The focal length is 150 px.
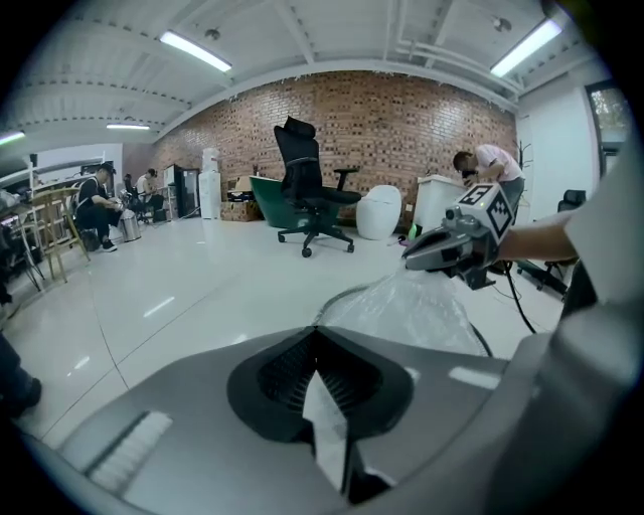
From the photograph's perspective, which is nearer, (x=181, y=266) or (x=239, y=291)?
(x=239, y=291)

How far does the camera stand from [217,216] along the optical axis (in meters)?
2.401

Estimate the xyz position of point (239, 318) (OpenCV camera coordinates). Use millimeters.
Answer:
(-272, 220, 488)

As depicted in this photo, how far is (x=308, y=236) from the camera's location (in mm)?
1092

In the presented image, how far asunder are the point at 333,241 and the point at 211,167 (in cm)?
250.2

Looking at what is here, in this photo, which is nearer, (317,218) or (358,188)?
(317,218)

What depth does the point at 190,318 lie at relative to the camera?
441 millimetres

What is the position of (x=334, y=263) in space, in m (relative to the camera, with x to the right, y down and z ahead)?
(0.116, 0.040, 0.975)

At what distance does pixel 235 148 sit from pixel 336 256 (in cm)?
269.7

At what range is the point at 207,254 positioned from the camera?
97.3 centimetres

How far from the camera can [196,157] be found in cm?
239.4

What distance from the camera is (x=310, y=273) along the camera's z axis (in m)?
0.833

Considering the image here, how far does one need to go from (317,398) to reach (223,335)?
33.5cm

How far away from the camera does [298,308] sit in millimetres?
568

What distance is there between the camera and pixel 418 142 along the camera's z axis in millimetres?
1525

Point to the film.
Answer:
(408,313)

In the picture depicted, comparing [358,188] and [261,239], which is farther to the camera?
[358,188]

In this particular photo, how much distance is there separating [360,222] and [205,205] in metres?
2.557
